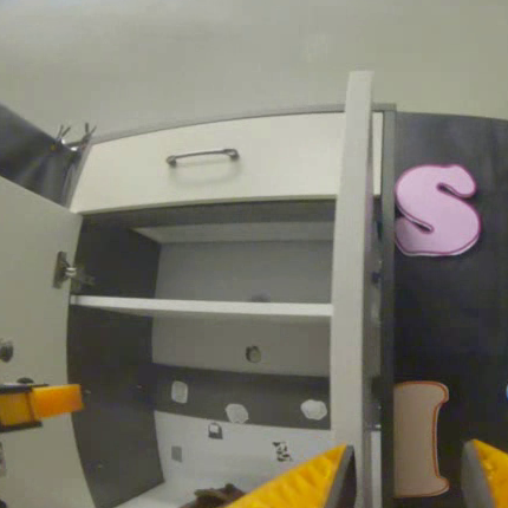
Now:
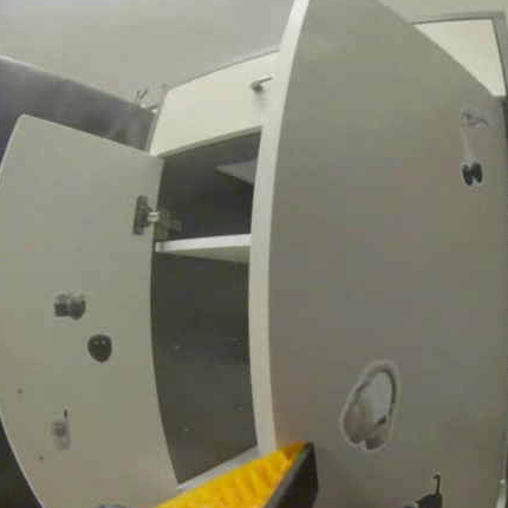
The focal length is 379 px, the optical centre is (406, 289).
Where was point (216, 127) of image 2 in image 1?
[135, 195]
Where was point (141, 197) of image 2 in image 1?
[61, 253]
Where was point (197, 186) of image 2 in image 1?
[110, 244]
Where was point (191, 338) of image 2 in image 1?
[100, 386]
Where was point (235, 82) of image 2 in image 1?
[153, 152]
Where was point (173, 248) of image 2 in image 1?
[87, 302]
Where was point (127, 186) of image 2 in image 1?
[50, 241]
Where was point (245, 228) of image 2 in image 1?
[147, 283]
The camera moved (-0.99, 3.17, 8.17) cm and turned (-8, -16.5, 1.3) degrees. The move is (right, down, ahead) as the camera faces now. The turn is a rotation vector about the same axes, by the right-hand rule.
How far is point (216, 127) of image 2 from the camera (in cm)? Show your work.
Same point in image 1: (135, 195)
Lens distortion: too large to triangulate
Depth by eye ≈ 42.6 cm
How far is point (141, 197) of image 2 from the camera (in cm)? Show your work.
Same point in image 1: (61, 253)
Lens distortion: too large to triangulate
Depth by eye ≈ 43.4 cm
